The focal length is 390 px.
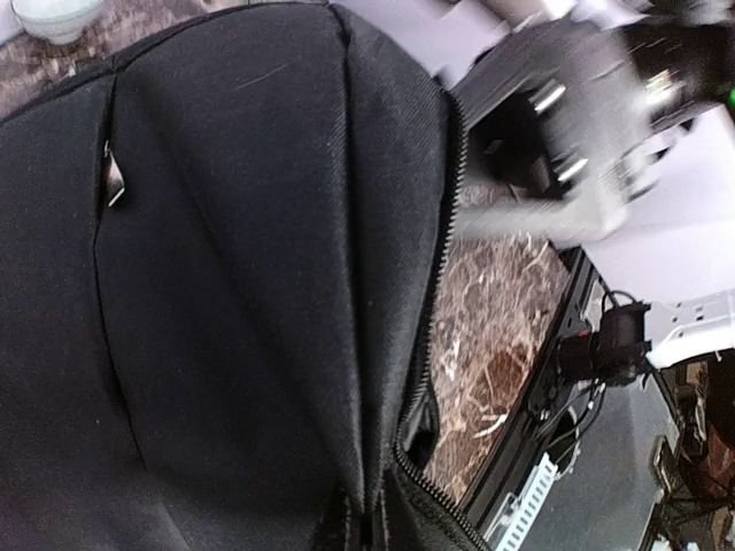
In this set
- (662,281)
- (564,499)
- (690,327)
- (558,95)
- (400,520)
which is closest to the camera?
(400,520)

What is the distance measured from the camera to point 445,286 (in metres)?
0.426

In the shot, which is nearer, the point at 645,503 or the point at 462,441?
the point at 462,441

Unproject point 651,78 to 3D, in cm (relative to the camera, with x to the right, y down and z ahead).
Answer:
(11.9, -8.0, 11.4)

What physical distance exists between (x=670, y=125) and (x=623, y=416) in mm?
593

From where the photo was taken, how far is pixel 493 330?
44.1 cm

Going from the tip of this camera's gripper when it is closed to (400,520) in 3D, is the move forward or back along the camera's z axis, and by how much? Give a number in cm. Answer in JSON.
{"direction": "back", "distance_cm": 2.7}

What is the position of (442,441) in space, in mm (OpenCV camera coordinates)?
(86, 166, 369)

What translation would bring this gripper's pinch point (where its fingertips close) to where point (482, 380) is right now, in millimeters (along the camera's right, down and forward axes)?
(137, 61, 321)

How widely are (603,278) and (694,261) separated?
171mm

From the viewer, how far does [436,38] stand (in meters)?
0.496

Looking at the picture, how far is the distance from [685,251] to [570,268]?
0.203 meters

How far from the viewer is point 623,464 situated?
50.3cm

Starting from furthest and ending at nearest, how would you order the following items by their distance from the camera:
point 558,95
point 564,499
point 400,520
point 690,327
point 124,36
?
1. point 564,499
2. point 124,36
3. point 690,327
4. point 558,95
5. point 400,520

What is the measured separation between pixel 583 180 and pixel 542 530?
1.601ft

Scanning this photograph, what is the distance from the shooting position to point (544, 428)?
43.1cm

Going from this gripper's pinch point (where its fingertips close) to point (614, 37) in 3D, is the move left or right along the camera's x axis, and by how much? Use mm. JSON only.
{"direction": "right", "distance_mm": 79}

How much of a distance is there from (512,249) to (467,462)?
278 mm

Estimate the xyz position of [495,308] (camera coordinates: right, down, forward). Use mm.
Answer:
(165, 37, 452)

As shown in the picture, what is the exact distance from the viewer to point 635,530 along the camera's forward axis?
1.597ft

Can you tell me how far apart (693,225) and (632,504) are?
0.481 m

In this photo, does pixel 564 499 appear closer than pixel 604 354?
No

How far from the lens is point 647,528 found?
0.507 m

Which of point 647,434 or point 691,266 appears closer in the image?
point 691,266

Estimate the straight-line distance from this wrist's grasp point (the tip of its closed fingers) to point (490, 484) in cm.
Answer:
36.6

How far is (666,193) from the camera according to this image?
43.4 centimetres

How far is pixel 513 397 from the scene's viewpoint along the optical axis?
1.404 feet
